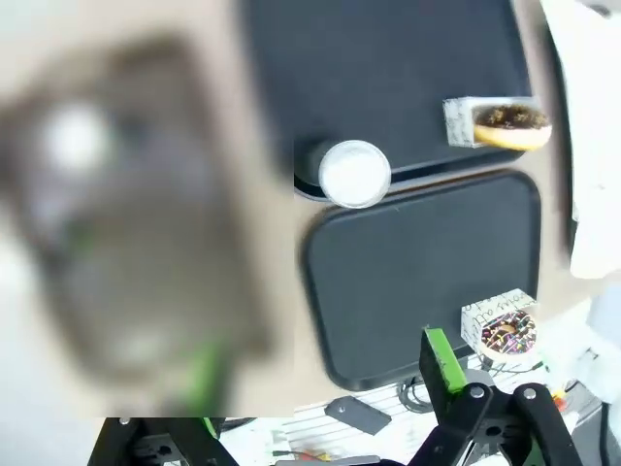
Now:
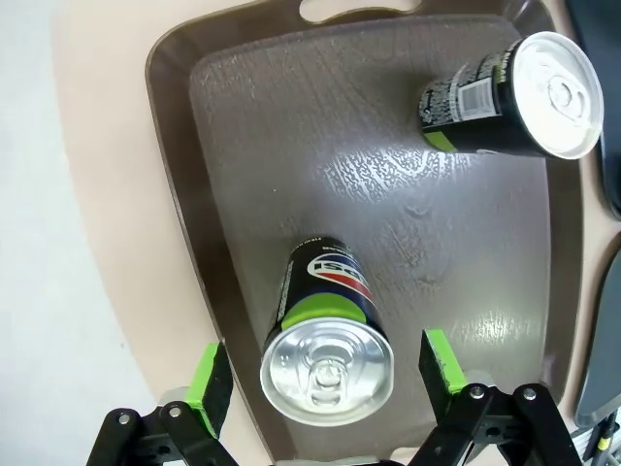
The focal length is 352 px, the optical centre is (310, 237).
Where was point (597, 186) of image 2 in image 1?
[278, 170]
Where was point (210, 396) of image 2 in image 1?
on the gripper
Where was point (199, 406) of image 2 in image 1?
on the gripper
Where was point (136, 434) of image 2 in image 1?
on the gripper
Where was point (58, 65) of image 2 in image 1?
out of view
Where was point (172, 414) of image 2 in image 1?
on the gripper
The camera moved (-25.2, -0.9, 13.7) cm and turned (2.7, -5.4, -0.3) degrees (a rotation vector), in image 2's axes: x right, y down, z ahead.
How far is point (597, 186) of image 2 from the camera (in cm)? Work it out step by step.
Match in image 1: (278, 170)
Lens distortion: too large to triangulate
Estimated depth ≈ 23.5 cm
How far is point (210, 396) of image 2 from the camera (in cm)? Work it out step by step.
Match in image 1: it moves with the camera, so can't triangulate
Estimated depth ≈ 10.6 cm
